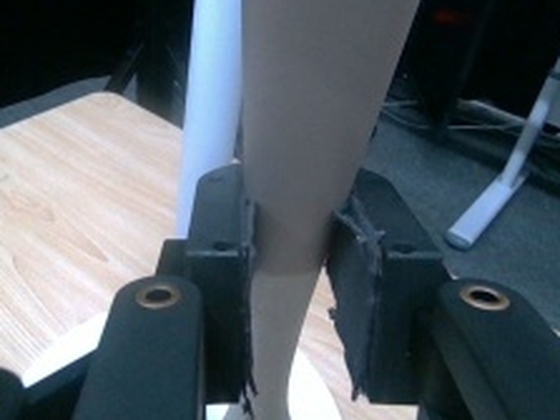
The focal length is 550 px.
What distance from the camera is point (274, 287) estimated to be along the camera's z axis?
0.101 meters

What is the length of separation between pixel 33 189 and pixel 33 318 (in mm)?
157

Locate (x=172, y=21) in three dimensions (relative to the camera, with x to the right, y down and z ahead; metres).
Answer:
(-0.310, -0.539, 1.517)

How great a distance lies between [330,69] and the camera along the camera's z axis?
0.237 feet

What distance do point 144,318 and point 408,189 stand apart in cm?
166.6

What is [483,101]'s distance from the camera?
2.023 metres

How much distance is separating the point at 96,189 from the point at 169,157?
9.2cm

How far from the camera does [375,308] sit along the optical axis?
8.0 centimetres

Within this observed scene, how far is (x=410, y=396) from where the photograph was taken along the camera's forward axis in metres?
0.086

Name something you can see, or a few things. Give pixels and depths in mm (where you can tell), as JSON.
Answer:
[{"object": "white pole", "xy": [217, 51]}, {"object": "spatula handle", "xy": [320, 76], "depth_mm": 73}]

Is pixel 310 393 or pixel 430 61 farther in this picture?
pixel 430 61

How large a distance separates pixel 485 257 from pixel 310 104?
1.500 m

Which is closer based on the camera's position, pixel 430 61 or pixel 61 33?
pixel 61 33

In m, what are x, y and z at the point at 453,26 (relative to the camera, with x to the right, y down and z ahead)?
(0.552, -0.590, 1.778)

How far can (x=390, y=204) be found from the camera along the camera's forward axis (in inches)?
3.58

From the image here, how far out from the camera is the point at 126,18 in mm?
1632

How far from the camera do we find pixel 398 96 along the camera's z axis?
214.2 centimetres

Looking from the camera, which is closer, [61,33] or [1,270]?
[1,270]
